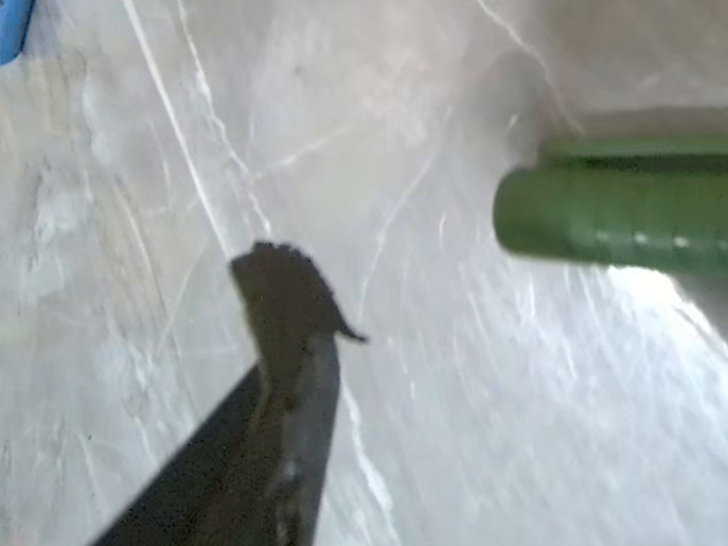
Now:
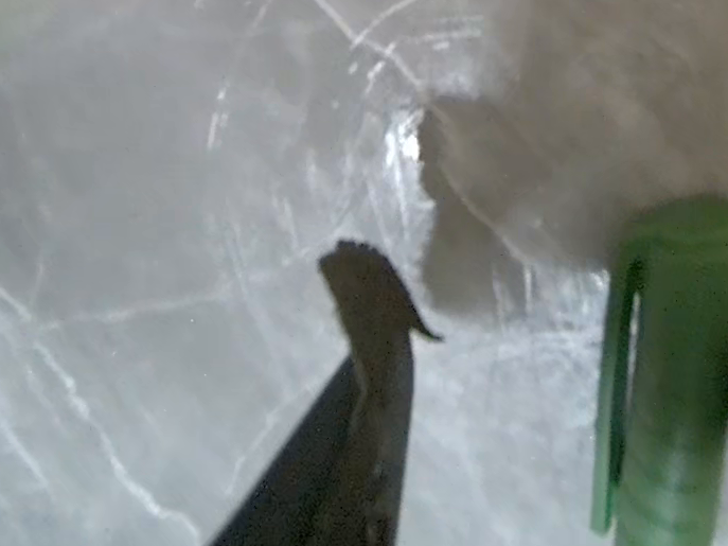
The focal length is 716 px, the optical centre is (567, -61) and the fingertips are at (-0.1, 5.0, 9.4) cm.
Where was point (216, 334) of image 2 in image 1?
[343, 163]
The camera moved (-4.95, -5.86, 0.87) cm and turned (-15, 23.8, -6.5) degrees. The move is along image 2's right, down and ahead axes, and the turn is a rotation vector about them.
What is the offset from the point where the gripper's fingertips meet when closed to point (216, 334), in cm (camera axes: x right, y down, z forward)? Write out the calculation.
Match in image 1: (343, 163)
Lens distortion: small
Corrected for the turn = (343, 163) rotated by (15, -23.8, 6.5) degrees = (-57, -53)
Shift in y = -53 - 334 = -387 px
Pixels from centre = -53 - (-61) = 8 px
Depth = (focal length × move down - pixels from centre × move ahead) / shift = (716 × (-5.86) - 8 × 0.87) / (-387) = (-4195.76 - 6.96) / (-387) = -4202.72 / (-387) = 10.9 cm
Right of the camera ≈ -5.4 cm
Down from the camera ≈ 5.6 cm
Offset = (right, down, depth) - fingertips = (-5.4, 5.6, 10.9) - (-0.1, 5.0, 9.4) = (-5.3, 0.6, 1.5) cm
If I closed now, would that point be between the fingertips? no
